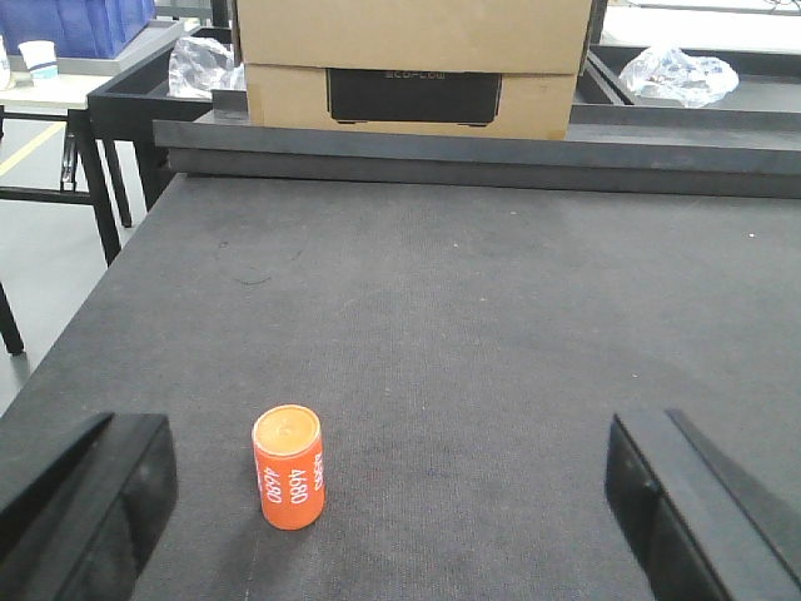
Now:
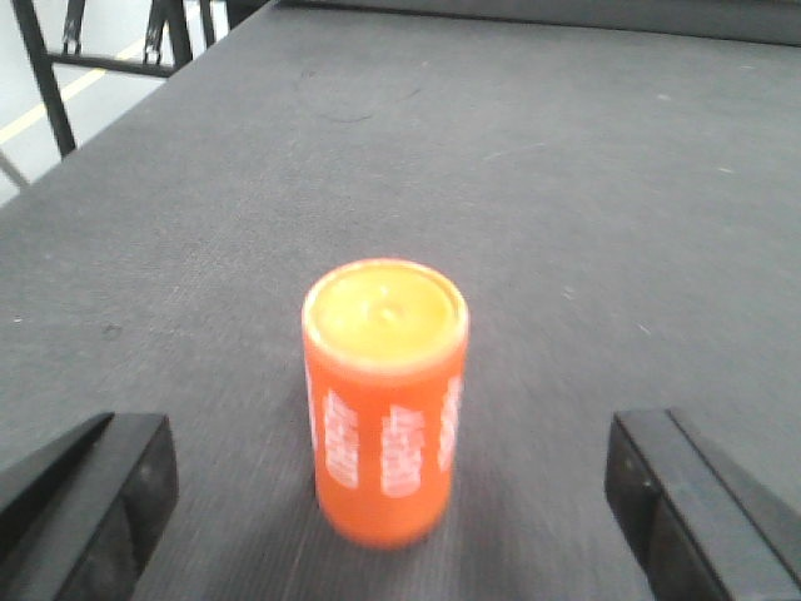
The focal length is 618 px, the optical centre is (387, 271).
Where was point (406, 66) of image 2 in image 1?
[291, 231]
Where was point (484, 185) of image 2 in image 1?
[343, 325]
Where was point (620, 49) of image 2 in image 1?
[434, 202]
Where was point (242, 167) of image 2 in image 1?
[191, 327]
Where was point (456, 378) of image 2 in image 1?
[319, 454]
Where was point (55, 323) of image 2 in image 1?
hidden
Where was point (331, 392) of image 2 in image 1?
[266, 466]
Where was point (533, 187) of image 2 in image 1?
[372, 323]
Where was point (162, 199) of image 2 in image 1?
[145, 358]
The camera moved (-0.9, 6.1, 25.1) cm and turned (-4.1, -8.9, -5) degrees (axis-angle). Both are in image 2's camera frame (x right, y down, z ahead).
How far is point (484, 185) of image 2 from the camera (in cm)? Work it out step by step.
Same point in image 1: (343, 325)
Lens distortion: small
Corrected for the turn = (343, 325) rotated by (4.1, 8.9, 5) degrees = (436, 281)
Shift in y = 281 - 185 = 96 px
Pixels from centre = 281 - 271 = 10 px
Depth = (focal length * move down - pixels from centre * move ahead) / shift = (618 * 6.1 - 10 * 25.1) / 96 = (3769.8 - 251) / 96 = 3518.8 / 96 = 36.7 cm
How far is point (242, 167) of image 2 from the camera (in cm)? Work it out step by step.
Same point in image 1: (191, 327)
Lens distortion: small
Corrected for the turn = (191, 327) rotated by (4.1, 8.9, 5) degrees = (291, 269)
Shift in y = 269 - 167 = 102 px
Pixels from centre = 269 - 271 = -2 px
Depth = (focal length * move down - pixels from centre * move ahead) / shift = (618 * 6.1 - (-2) * 25.1) / 102 = (3769.8 - (-50.2)) / 102 = 3820 / 102 = 37.5 cm
